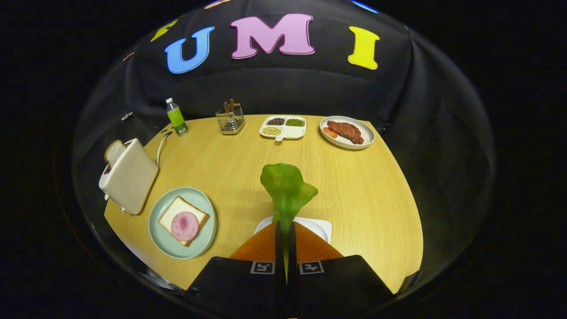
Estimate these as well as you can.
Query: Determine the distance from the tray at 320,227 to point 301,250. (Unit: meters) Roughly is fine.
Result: 0.17
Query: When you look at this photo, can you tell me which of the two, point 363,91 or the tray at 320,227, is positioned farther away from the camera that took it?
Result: point 363,91
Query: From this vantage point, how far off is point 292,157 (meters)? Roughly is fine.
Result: 0.41
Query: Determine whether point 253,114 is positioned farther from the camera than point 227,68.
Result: yes
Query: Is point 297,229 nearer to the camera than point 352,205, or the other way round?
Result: point 297,229
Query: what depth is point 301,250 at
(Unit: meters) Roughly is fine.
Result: 0.09
